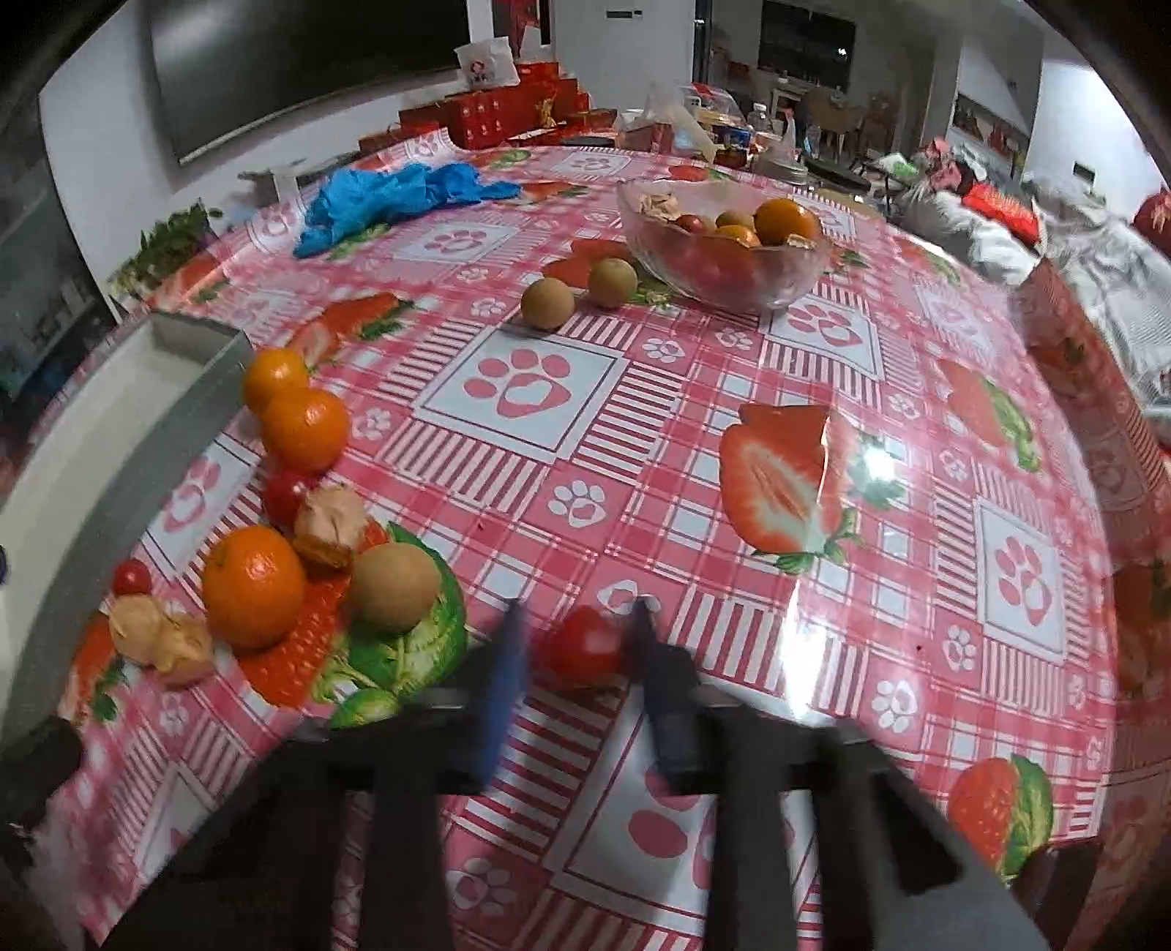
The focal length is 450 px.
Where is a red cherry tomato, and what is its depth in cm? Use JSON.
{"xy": [579, 652], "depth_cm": 10.5}
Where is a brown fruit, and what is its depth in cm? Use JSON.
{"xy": [547, 305], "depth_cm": 19.5}
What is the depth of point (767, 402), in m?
0.179
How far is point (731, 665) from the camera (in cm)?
11.9
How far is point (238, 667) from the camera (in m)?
0.117
